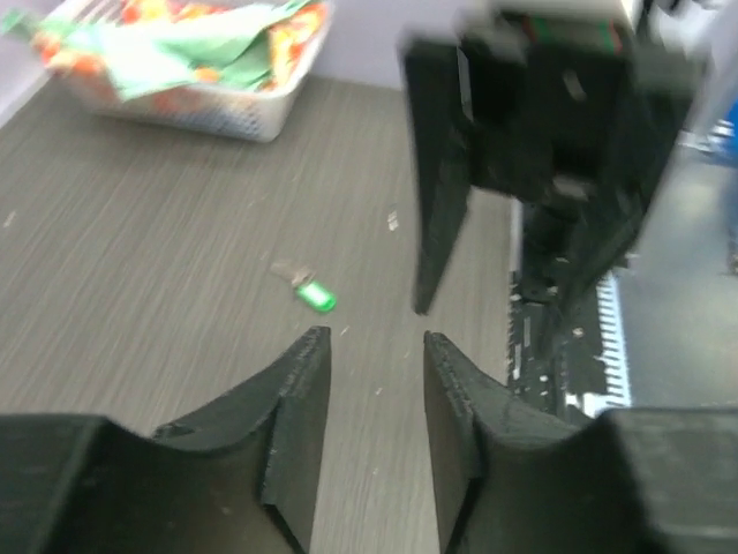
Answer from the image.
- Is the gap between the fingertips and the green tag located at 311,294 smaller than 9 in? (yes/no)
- No.
